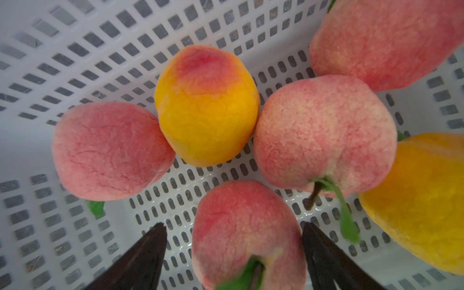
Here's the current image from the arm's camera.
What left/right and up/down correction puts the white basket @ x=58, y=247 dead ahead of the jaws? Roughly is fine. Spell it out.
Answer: left thirteen centimetres, down three centimetres
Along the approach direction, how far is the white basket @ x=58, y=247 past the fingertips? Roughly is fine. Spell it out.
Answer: one centimetre
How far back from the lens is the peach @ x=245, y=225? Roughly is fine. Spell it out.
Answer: eight centimetres
